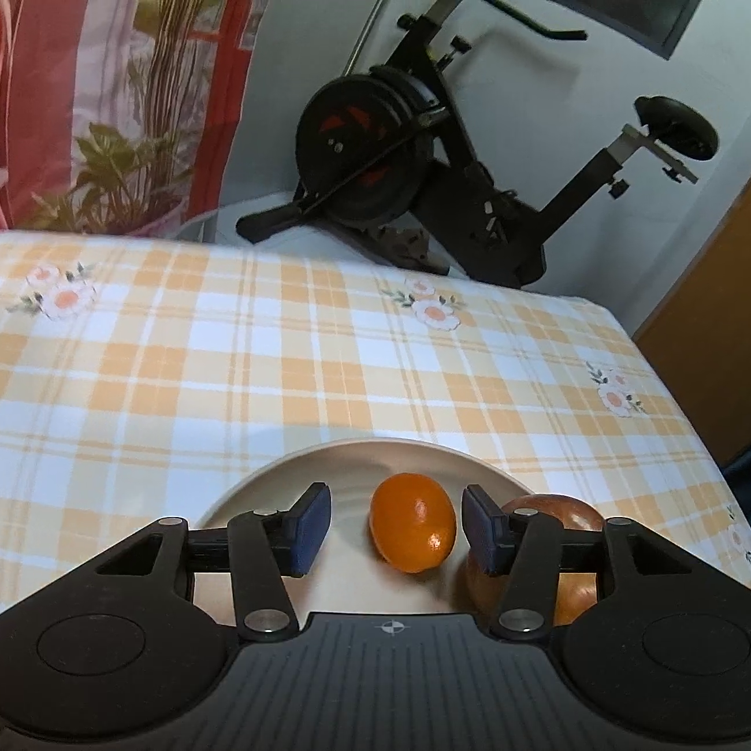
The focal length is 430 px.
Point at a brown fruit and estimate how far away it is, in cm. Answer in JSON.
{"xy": [577, 595], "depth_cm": 13.6}
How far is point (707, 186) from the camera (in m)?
0.832
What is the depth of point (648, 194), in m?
0.948
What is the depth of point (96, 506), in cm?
15.0
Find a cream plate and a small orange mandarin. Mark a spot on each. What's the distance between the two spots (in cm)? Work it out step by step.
Cream plate: pixel (349, 577), depth ≈ 16.8 cm
Small orange mandarin: pixel (413, 523), depth ≈ 16.0 cm
Gap across the image ≈ 3.8 cm
Depth gap = 16.8 − 16.0 = 0.8 cm
Straight-line distance = √(gap across the image² + depth gap²) = √(3.8² + 0.8²) = 3.9 cm
